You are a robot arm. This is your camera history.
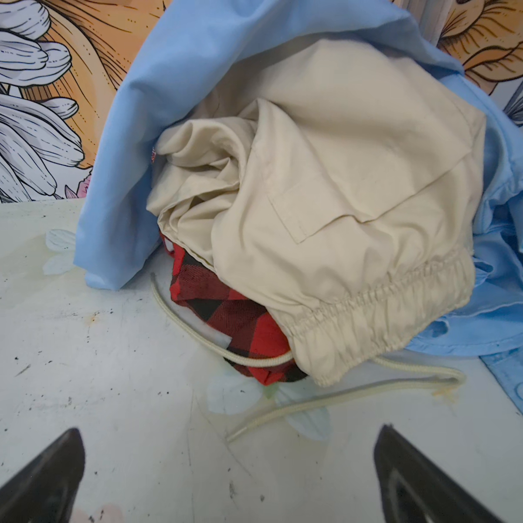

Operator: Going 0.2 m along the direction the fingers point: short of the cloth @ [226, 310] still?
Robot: No.
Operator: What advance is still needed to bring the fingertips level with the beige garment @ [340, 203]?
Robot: 0.11 m.
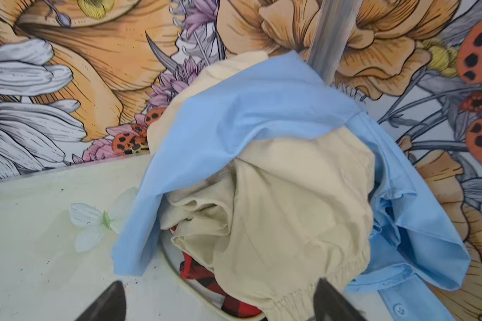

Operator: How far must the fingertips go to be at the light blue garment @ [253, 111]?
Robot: 0.14 m.
